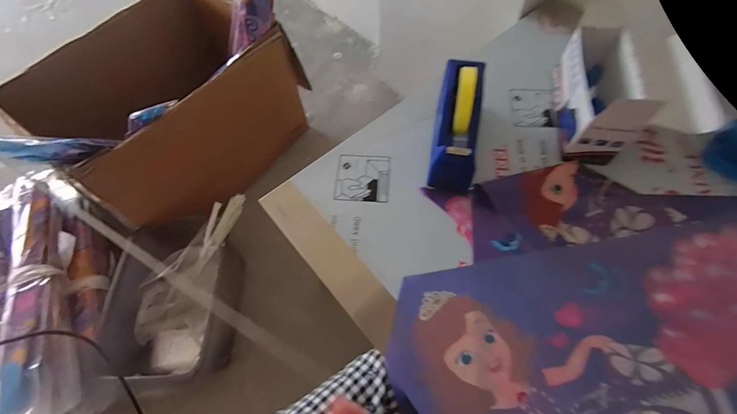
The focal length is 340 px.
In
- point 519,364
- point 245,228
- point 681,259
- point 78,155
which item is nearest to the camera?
point 519,364

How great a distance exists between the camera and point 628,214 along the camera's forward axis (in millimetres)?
530

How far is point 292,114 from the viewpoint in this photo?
1108 mm

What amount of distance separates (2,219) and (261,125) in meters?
0.719

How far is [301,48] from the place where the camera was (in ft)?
4.754

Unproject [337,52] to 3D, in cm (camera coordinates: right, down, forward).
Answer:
(-13.0, -64.7, 140.6)

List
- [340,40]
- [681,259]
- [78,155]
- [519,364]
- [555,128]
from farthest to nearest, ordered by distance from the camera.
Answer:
[340,40], [78,155], [555,128], [681,259], [519,364]

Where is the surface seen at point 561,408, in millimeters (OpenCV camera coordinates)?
(235, 247, 410)

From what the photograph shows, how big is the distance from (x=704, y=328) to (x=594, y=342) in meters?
0.153

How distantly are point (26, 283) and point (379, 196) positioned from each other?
0.842 meters

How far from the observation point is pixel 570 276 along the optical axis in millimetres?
488

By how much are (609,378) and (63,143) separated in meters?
0.979

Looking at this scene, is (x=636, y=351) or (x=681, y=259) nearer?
(x=636, y=351)

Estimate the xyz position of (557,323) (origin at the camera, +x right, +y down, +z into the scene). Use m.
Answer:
(0.261, 0.162, 0.464)

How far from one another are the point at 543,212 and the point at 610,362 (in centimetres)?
21.9

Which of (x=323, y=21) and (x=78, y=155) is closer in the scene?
(x=78, y=155)

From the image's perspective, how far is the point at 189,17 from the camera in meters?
0.975

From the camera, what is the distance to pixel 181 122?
0.793 m

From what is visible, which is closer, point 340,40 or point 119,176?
point 119,176

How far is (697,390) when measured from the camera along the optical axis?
416 mm

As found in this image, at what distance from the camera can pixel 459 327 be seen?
0.459 metres

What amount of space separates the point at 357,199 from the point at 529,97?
1.295 ft

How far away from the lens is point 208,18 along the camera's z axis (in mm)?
979
